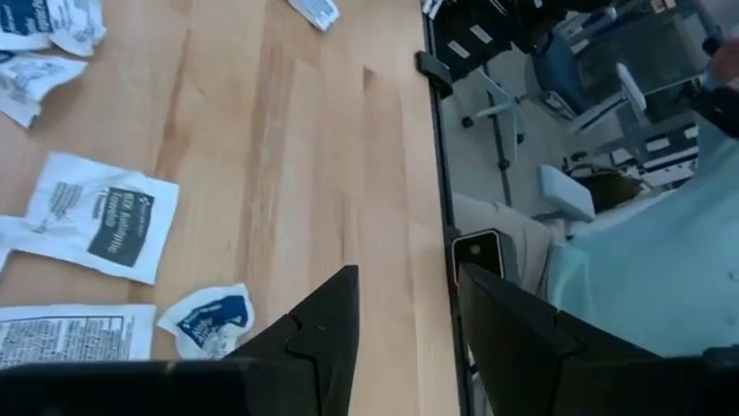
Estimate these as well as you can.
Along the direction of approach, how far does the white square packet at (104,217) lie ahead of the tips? 5.7 centimetres
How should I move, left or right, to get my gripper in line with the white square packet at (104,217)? left
